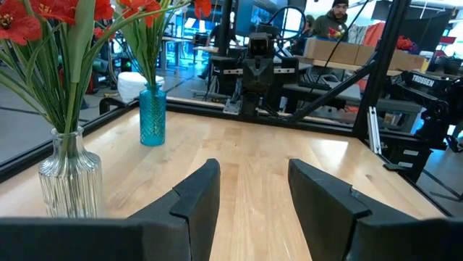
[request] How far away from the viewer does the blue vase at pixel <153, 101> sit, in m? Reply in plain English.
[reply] The distance from the camera to the blue vase at pixel <153, 101> is 0.488 m.
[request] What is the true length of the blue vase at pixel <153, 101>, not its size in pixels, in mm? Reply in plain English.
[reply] The actual length of the blue vase at pixel <153, 101> is close to 126 mm.
